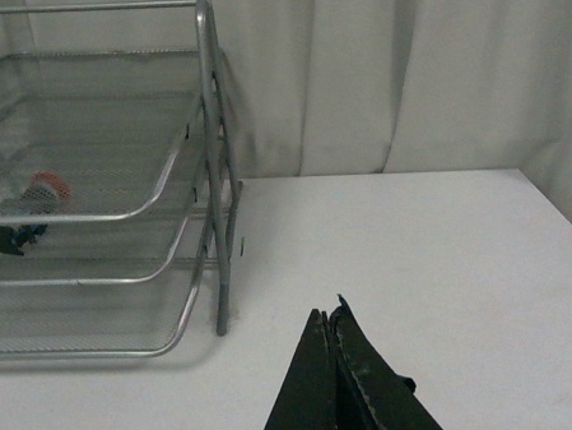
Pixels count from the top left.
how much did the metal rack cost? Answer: i can't tell the rack's price from a photo.
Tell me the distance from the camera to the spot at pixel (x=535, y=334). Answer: 45.8 cm, roughly.
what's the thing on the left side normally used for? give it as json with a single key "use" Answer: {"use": "holding or organizing items"}
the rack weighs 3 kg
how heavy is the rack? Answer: the rack weighs 3 kg.
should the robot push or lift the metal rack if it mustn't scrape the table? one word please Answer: lift
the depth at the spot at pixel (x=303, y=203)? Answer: It's roughly 64.7 cm from the lens.
